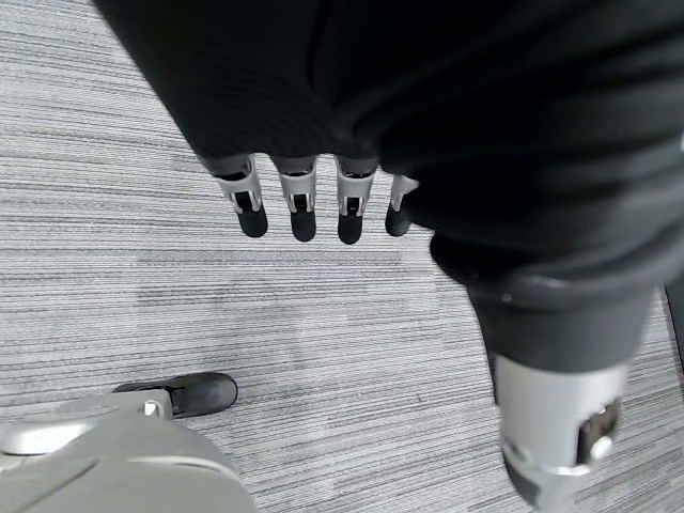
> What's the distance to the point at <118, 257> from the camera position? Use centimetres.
53.9
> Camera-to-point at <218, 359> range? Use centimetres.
56.9
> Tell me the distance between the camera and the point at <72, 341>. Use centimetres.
50.0
